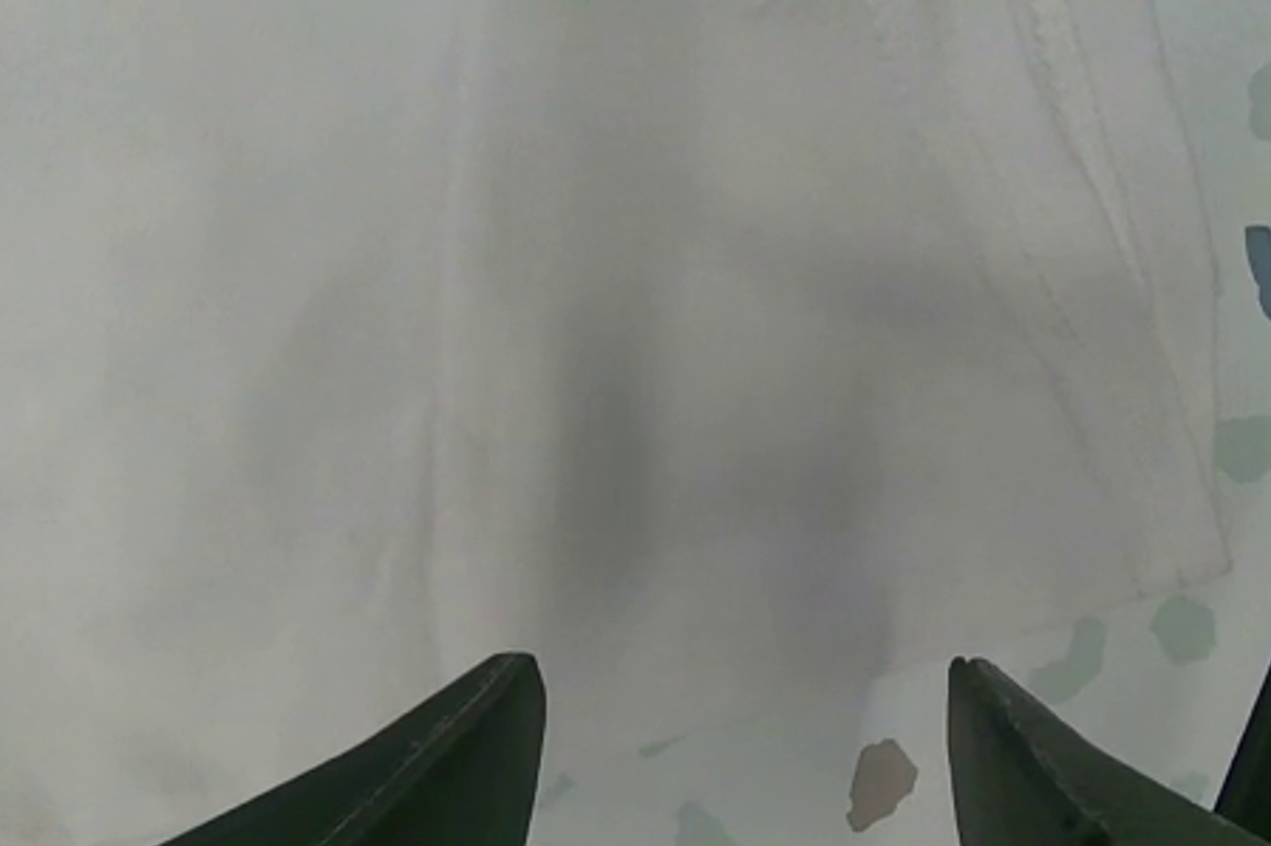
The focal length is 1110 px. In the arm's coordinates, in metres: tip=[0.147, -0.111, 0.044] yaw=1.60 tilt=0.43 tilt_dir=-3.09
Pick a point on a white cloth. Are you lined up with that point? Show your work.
White cloth: pixel (624, 244)
Spot straight below the gripper: (751, 554)
Error right in the image ≈ -0.019 m
Error up in the image ≈ 0.052 m
Image right, in the arm's axes = (cos(yaw), sin(yaw)) = (cos(1.60), sin(1.60)) = (-0.029, 1.000)
Image up, in the arm's axes = (-sin(yaw), cos(yaw)) = (-1.000, -0.029)
Move = error right × image right + error up × image up = -0.019 × (-0.029, 1.000) + 0.052 × (-1.000, -0.029) = (-0.051, -0.021) m
Goal = tip + move = (0.147, -0.111) + (-0.051, -0.021) = (0.096, -0.132) m
Length of the move = √((-0.051)² + (-0.021)²) = 0.055 m
Lined up (within 0.02 m)? 0.055 ≥ 0.02, so no
